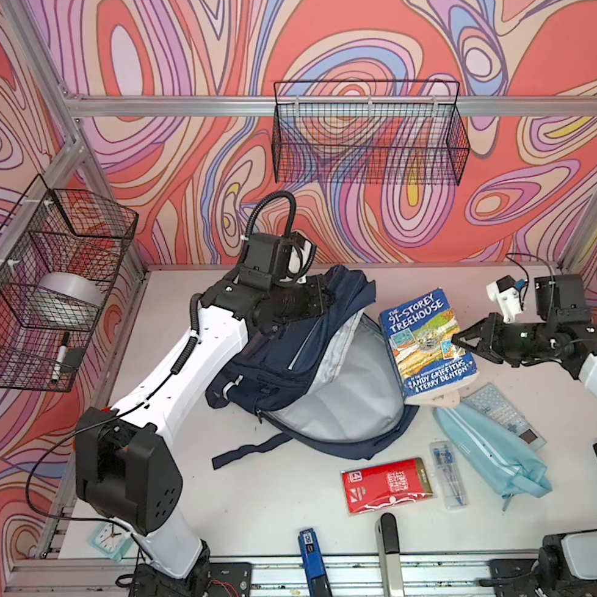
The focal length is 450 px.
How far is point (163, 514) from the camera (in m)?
0.485
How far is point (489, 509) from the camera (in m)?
0.839
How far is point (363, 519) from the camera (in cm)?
81.9
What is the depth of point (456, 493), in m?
0.840
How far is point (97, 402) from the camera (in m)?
1.023
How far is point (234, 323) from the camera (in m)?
0.557
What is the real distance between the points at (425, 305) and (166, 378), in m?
0.536
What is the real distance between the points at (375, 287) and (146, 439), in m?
0.546
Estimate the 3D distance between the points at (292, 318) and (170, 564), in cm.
39.2
